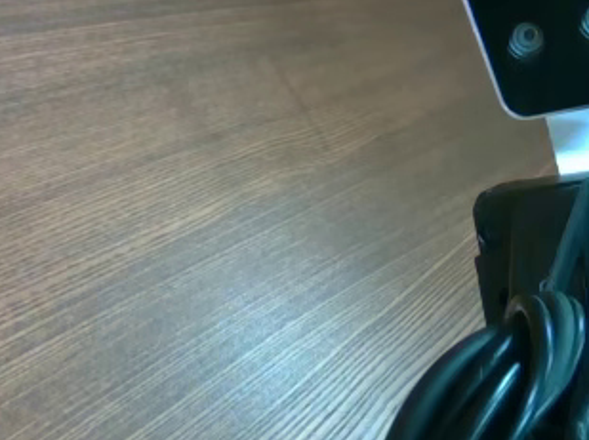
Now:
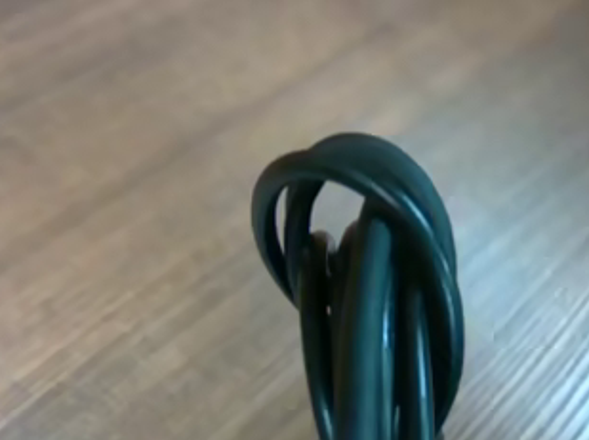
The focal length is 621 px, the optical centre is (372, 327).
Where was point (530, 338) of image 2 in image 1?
[313, 407]
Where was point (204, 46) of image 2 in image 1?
[44, 123]
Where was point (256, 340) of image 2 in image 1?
[61, 388]
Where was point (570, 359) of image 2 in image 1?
[345, 428]
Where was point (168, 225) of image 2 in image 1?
out of view
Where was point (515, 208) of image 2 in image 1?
[309, 298]
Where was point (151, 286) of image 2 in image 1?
out of view
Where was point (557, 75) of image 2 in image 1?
[353, 196]
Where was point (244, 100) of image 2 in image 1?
[77, 175]
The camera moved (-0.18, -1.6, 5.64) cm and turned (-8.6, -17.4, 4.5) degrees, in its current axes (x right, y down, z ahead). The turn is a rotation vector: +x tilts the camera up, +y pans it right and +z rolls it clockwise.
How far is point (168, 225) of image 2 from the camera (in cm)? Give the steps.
In image 1: out of view, so can't triangulate
Depth ~ 28.8 cm
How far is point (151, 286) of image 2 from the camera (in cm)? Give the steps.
In image 1: out of view, so can't triangulate
Depth ~ 27.8 cm
